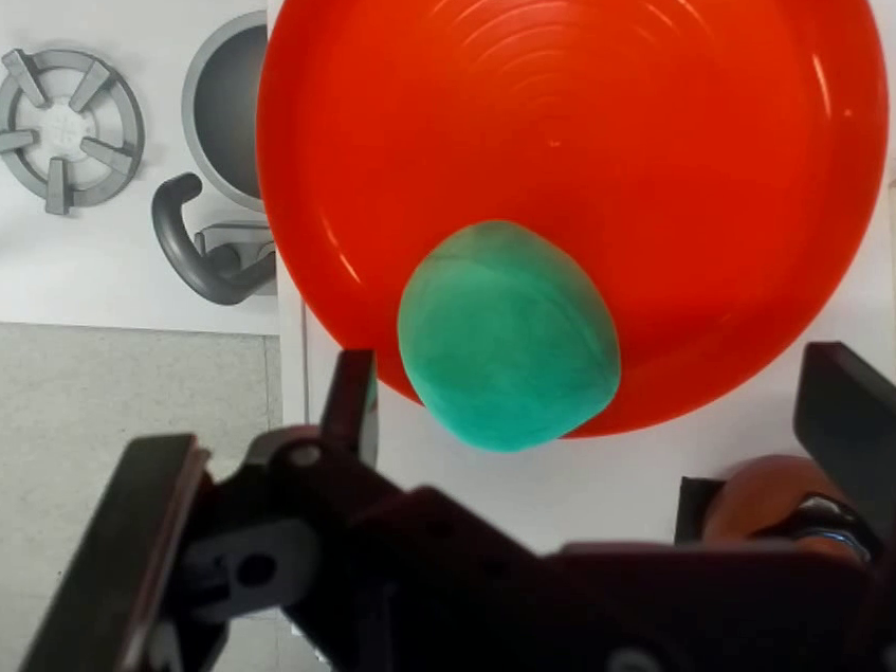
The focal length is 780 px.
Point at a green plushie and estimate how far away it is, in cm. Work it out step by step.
Pixel: (510, 352)
Opposite edges: (441, 243), (567, 432)
Apparent size = sqrt((567 - 441)^2 + (432 - 243)^2) = 227 px
True size: about 6.1 cm
Distance = focal length * true size / apparent size = 780 * 6.1 / 227 = 21.0 cm
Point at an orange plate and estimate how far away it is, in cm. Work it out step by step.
Pixel: (590, 75)
Opposite edges: (259, 173), (881, 173)
Apparent size = 881 - 259 = 622 px
True size: about 18.1 cm
Distance = focal length * true size / apparent size = 780 * 18.1 / 622 = 22.7 cm
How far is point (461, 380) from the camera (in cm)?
20.0
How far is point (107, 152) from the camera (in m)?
0.643
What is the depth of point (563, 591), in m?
0.079
